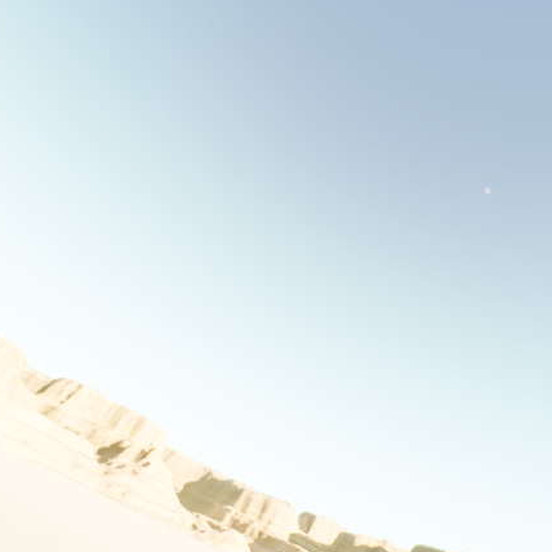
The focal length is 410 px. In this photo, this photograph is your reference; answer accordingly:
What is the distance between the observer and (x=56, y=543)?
2287 cm

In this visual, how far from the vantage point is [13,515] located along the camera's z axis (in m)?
25.1

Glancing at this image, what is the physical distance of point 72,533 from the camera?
28.5 m

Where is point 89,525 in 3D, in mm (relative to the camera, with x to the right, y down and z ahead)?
(-15341, 21263, 36102)

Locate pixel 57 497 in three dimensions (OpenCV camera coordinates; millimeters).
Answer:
(-22785, 23824, 46035)

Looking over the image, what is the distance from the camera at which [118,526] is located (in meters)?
45.9

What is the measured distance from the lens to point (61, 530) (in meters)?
27.4

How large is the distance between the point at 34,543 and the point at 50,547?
117 cm

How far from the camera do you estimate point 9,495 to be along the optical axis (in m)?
31.4

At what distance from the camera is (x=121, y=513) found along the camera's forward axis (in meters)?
67.3

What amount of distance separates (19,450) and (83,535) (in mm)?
66969

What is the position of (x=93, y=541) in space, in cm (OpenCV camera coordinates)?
(-1222, 1836, 2931)

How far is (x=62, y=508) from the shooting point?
1516 inches

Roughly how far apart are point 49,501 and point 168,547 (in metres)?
17.8

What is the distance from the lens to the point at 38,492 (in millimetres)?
42199
